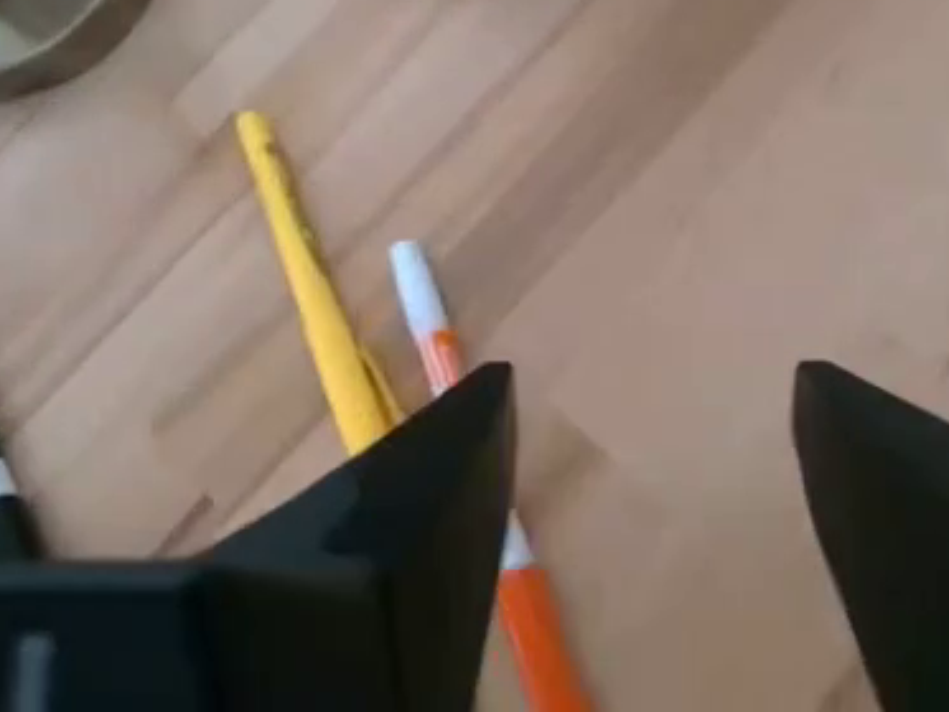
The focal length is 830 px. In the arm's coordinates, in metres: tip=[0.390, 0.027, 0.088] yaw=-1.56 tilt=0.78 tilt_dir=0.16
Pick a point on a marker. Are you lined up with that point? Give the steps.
Marker: pixel (1, 512)
Going straight down, the gripper lands at: (689, 504)
Error right in the picture ~ -0.180 m
Error up in the picture ~ 0.001 m
Picture right, in the arm's axes = (cos(yaw), sin(yaw)) = (cos(-1.56), sin(-1.56)) = (0.011, -1.000)
Picture up, in the arm's axes = (-sin(yaw), cos(yaw)) = (1.000, 0.011)
Move = error right * picture right + error up * picture up = -0.180 * (0.011, -1.000) + 0.001 * (1.000, 0.011) = (-0.001, 0.180) m
Target = tip + move = (0.390, 0.027) + (-0.001, 0.180) = (0.389, 0.207) m
Distance to move = sqrt((-0.001)**2 + 0.180**2) = 0.180 m
Lined up (within 0.02 m)? 0.180 >= 0.02, so no
